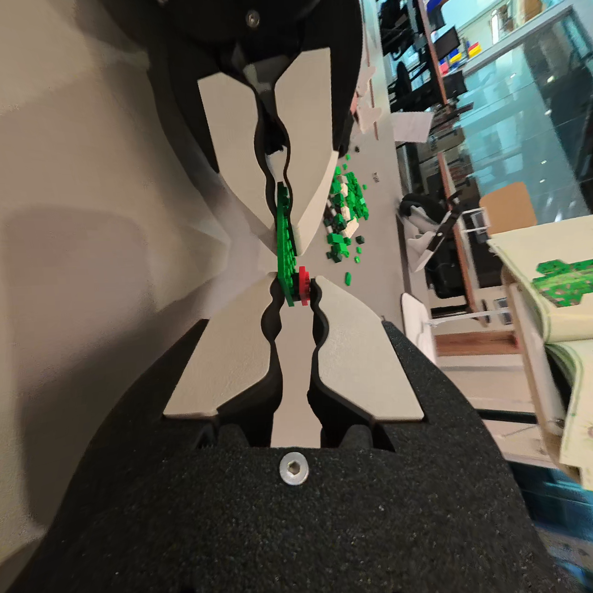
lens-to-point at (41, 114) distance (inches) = 4.3
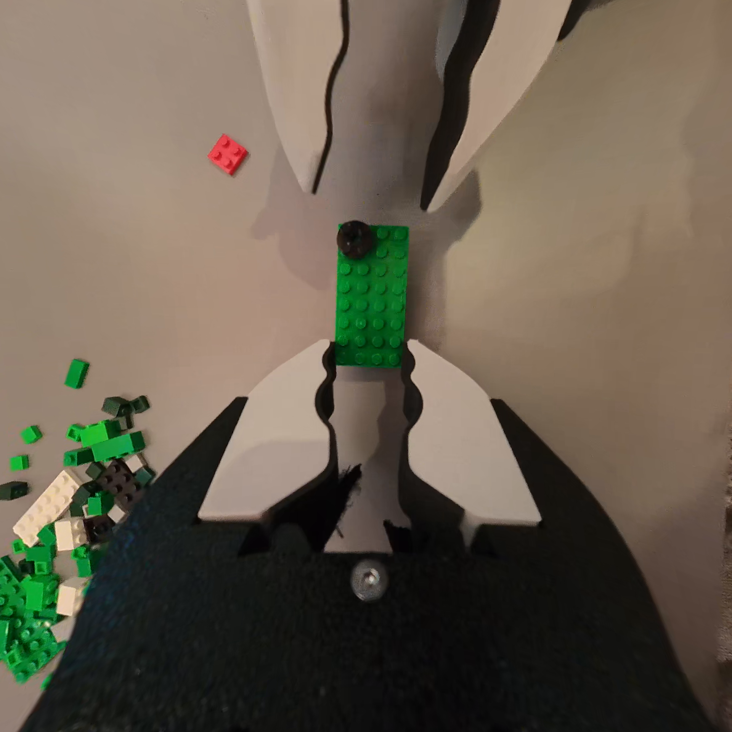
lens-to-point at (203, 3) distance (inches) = 6.8
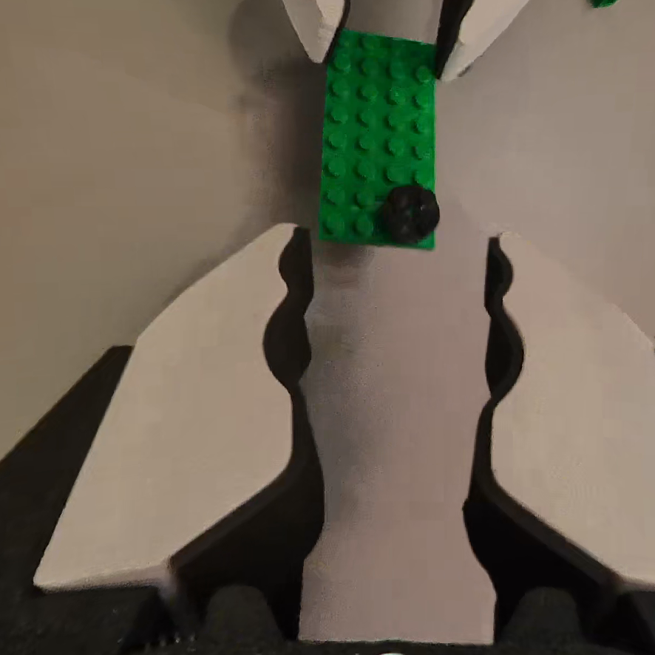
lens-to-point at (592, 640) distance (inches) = 2.6
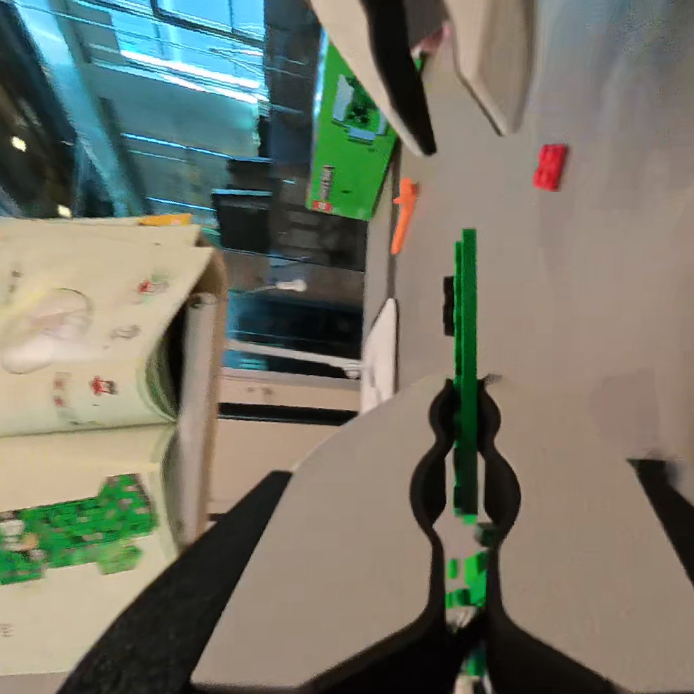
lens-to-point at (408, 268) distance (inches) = 18.8
